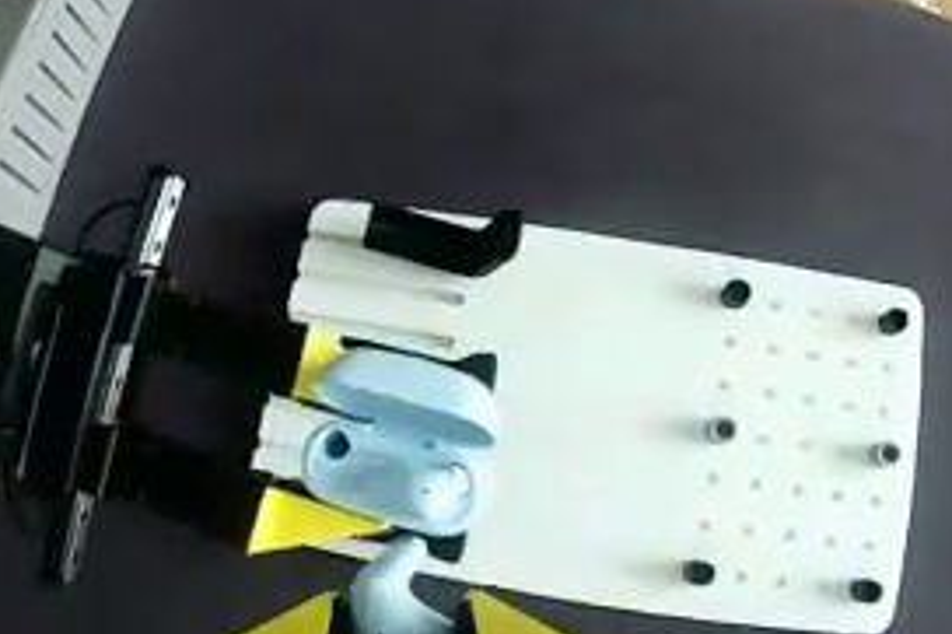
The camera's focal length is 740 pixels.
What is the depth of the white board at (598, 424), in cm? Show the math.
Actual span ≈ 15.7 cm
Edges: (574, 599), (625, 241)
Span in pixels = √((625 - 574)² + (599 - 241)²) = 362 px
Distance from the camera = focal length × actual span / span in pixels = 740 × 15.7 / 362 = 32.1 cm
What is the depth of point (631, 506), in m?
0.30
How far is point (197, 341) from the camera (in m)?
0.21
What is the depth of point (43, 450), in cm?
19.4
